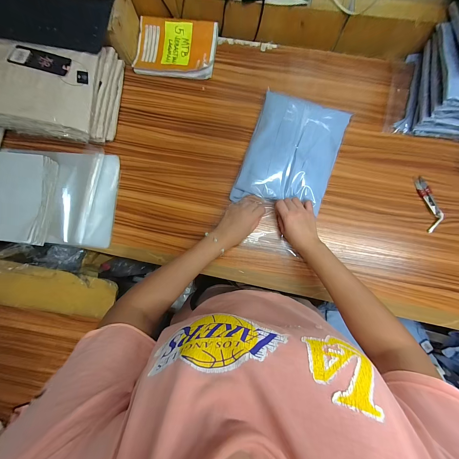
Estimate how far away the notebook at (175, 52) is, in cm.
54.3
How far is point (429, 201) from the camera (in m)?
0.478
